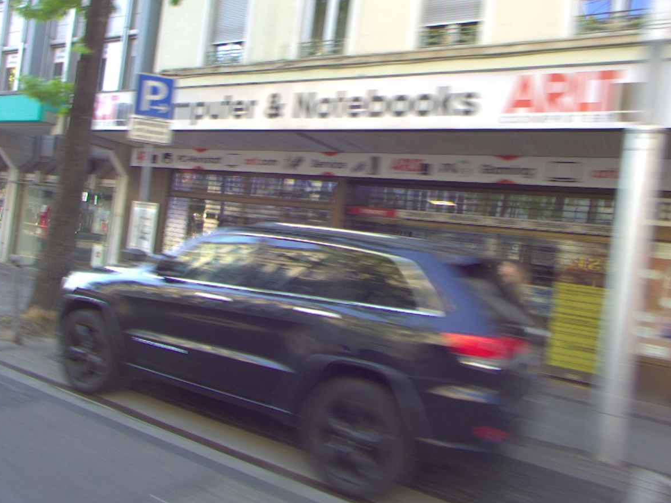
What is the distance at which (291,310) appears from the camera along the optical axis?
4067 millimetres

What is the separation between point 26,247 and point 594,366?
15.1 metres

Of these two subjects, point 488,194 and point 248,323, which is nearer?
point 248,323

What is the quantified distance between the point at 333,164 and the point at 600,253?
471 cm

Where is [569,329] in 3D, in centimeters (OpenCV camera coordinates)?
(351, 113, 844)

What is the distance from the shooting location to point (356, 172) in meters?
10.0

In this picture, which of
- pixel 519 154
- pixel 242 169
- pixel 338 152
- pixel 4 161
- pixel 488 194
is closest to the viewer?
pixel 519 154

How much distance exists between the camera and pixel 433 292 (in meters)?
3.72

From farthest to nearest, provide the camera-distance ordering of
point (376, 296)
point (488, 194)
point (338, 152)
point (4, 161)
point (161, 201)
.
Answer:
point (4, 161) > point (161, 201) > point (338, 152) > point (488, 194) > point (376, 296)

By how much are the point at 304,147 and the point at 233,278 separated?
5.91 metres

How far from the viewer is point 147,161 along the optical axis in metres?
12.9

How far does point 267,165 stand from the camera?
36.4 feet

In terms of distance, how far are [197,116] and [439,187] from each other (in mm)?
4363

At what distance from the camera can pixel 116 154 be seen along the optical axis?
1305 cm

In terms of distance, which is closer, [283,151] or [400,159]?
[400,159]

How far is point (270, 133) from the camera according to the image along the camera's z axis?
365 inches

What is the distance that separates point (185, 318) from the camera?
4518 millimetres

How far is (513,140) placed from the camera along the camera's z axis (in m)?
7.67

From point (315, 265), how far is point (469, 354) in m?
1.31

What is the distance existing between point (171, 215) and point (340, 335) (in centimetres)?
979

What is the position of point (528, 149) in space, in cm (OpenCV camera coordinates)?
(293, -149, 854)

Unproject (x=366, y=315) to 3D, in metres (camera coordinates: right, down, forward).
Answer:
(0.21, 0.43, 3.86)

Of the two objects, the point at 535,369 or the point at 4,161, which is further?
the point at 4,161
